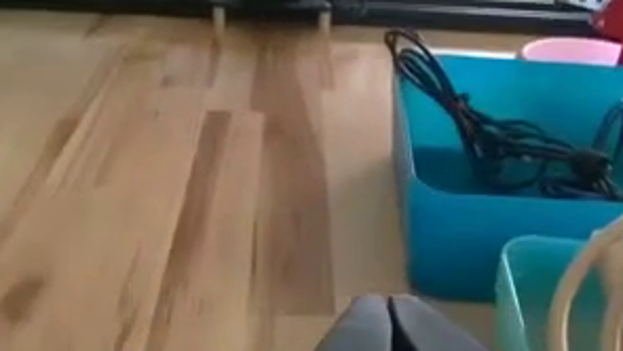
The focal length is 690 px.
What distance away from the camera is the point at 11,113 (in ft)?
1.686

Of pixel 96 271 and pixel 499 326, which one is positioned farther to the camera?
pixel 96 271

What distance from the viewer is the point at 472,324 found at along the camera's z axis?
33.4cm

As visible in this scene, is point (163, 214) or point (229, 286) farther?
point (163, 214)

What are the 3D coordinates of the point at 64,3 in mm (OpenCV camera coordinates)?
(-256, -178, 724)

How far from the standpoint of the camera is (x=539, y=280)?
0.289 meters

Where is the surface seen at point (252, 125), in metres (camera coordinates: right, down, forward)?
(-0.043, -0.037, 0.514)

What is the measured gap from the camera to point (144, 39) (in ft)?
2.170

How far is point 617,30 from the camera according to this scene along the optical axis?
1.913ft

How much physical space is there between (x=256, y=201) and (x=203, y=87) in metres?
0.180

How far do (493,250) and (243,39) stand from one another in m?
0.418

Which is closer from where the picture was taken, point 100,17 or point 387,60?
point 387,60

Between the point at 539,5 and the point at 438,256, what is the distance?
1.788 ft

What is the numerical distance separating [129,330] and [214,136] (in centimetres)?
20.4

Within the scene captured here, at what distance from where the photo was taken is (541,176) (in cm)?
43.3

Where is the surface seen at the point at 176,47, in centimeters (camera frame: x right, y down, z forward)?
(-12.6, -11.9, 64.9)

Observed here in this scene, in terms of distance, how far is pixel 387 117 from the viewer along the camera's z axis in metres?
0.542

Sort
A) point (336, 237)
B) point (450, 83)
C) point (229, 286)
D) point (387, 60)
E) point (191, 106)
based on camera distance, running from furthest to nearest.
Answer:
point (387, 60) → point (191, 106) → point (450, 83) → point (336, 237) → point (229, 286)

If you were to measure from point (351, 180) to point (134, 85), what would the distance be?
0.220m

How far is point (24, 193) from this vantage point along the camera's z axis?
1.379 ft

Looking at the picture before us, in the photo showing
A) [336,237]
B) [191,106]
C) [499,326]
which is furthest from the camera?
[191,106]

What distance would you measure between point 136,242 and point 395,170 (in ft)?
0.556

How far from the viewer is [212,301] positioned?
343 mm
